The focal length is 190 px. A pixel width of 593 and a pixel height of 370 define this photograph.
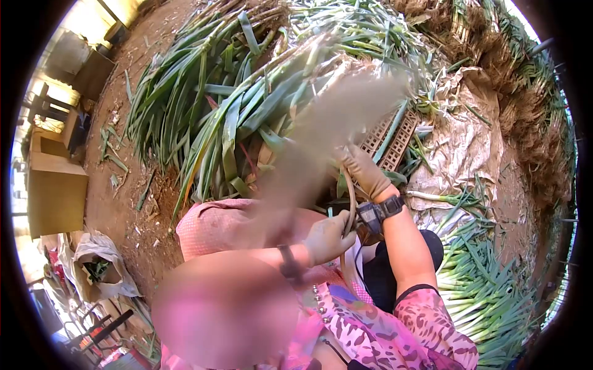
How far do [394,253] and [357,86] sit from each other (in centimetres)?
53.2

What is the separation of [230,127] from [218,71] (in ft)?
0.925

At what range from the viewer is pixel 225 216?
358 mm

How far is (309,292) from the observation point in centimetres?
29.2

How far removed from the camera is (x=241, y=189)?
545 mm

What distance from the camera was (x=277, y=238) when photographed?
1.565 feet

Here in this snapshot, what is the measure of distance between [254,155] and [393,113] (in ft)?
1.710

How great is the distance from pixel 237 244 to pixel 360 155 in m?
0.319

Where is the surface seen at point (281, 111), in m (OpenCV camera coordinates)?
(-0.053, -0.212, 0.504)

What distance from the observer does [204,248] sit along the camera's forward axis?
0.306 meters

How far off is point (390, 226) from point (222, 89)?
0.607 m

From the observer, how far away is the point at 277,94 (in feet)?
1.566

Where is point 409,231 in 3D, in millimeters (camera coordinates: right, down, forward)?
(213, 89, 322)

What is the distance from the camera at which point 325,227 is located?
0.355m

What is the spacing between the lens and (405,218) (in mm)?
333

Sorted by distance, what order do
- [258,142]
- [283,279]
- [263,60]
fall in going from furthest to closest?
[263,60], [258,142], [283,279]

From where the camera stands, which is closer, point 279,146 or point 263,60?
point 279,146

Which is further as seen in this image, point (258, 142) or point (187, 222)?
point (258, 142)

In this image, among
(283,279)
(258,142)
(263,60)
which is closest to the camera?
(283,279)

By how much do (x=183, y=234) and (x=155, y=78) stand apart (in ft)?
2.022

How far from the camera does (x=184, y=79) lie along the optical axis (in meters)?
0.465

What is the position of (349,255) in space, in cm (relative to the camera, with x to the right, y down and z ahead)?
(14.1, 20.1, 51.6)
